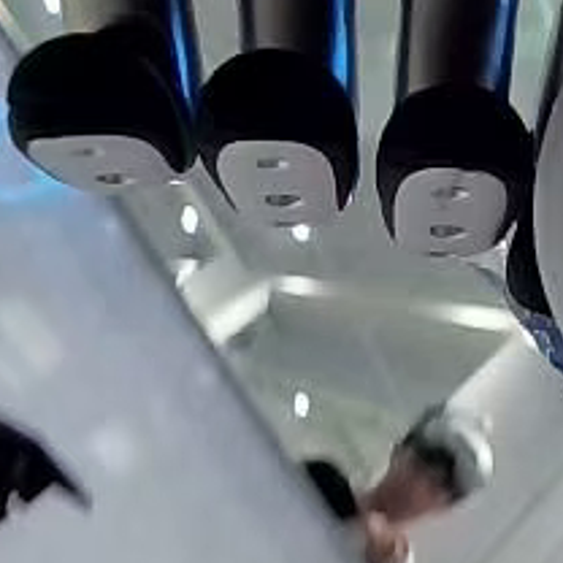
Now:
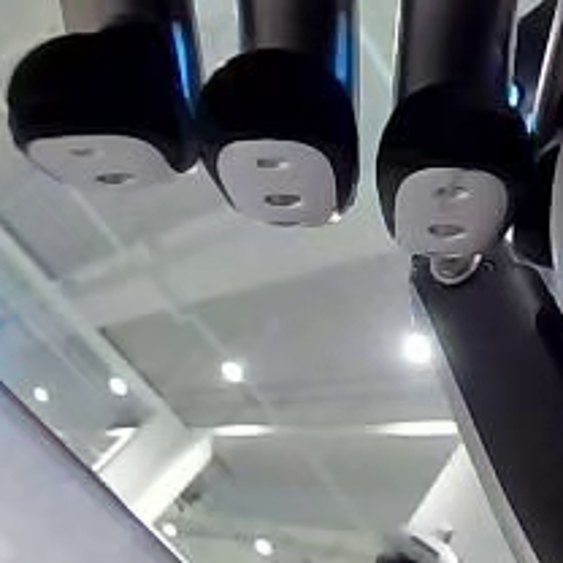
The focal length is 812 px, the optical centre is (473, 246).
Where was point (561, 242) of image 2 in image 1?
on the gripper
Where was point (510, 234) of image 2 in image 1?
on the gripper
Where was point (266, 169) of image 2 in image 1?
on the gripper
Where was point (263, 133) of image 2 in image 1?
on the gripper
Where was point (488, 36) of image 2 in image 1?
on the gripper
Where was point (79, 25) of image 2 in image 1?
on the gripper
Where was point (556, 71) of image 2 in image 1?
on the gripper
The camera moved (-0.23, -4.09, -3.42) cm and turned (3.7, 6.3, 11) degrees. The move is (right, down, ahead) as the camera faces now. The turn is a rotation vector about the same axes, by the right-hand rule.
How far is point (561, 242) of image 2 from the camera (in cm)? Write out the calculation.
Match in image 1: it moves with the camera, so can't triangulate
Depth by eye ≈ 8.9 cm
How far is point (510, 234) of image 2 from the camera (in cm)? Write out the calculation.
Match in image 1: it moves with the camera, so can't triangulate
Depth by eye ≈ 14.4 cm
